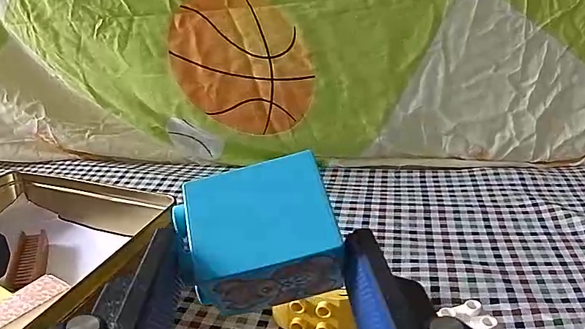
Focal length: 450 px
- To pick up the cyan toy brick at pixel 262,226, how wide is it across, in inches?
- Around 1.5 inches across.
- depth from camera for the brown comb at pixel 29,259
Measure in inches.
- Around 11.9 inches.
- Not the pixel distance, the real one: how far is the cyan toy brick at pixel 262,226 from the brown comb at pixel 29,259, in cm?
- I get 27.0 centimeters.
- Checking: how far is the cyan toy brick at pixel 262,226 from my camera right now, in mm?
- Maybe 112 millimeters.
